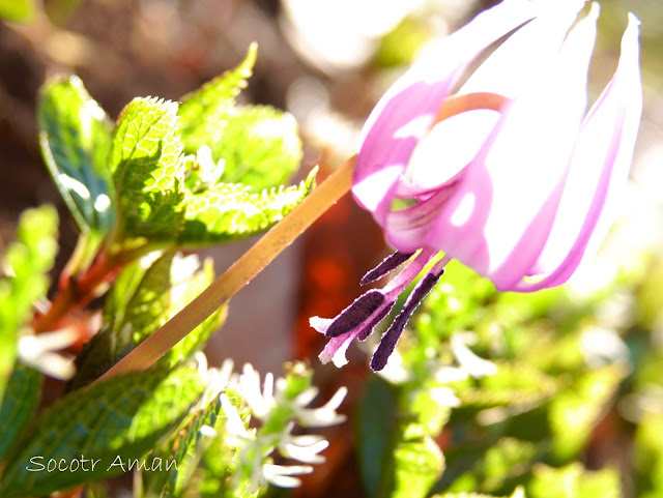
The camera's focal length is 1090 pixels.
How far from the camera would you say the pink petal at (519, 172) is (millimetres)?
144
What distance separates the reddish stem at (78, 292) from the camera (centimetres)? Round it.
19
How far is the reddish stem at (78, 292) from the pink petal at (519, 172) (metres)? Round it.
0.08
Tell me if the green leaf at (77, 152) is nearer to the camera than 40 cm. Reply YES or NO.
YES
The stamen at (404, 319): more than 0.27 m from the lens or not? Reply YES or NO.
NO
